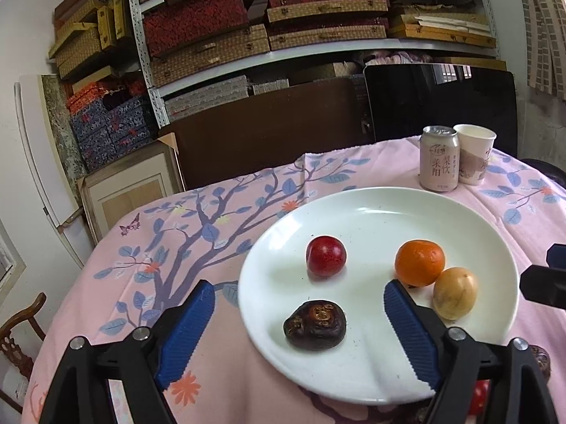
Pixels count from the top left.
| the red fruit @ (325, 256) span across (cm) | 3.8 |
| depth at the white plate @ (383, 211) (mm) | 299 |
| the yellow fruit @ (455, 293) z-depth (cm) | 15.1 |
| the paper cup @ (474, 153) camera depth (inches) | 11.7 |
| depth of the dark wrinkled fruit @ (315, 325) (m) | 0.168 |
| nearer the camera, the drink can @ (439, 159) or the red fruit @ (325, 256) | red fruit |
